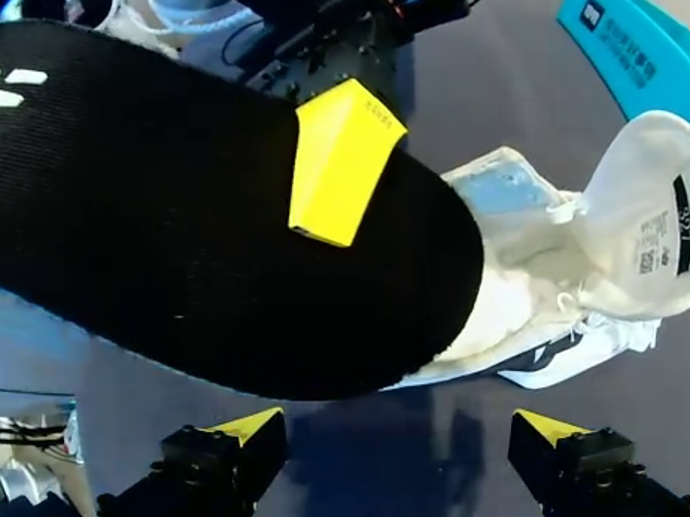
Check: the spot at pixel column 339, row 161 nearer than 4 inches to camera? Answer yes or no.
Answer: yes
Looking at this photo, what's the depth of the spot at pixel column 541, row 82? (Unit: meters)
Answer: 0.277 meters
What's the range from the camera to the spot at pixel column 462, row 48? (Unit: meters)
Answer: 0.307 meters
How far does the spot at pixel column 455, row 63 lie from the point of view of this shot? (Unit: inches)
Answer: 11.6 inches
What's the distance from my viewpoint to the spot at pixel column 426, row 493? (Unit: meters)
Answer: 0.159 meters
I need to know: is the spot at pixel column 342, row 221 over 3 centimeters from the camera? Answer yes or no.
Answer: yes
